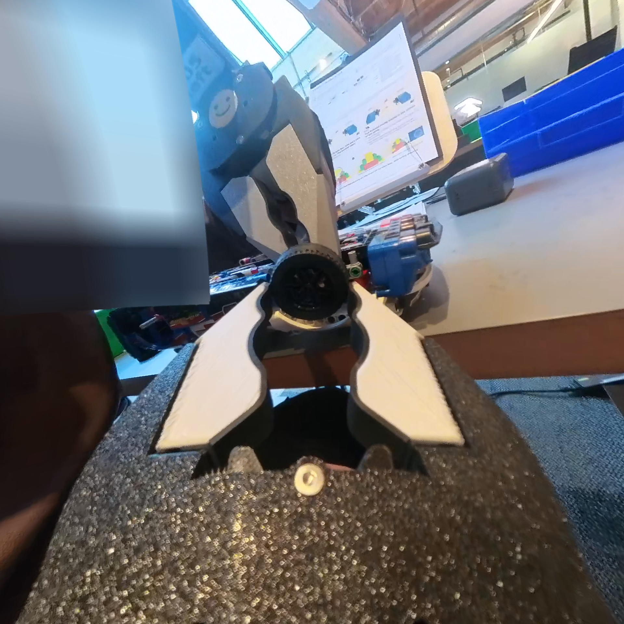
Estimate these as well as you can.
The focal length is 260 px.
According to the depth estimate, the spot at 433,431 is 6.5 cm from the camera.
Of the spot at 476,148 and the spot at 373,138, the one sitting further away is the spot at 476,148.
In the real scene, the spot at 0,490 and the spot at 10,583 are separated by 4.4 cm, point to point.
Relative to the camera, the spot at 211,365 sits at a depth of 8.3 cm.
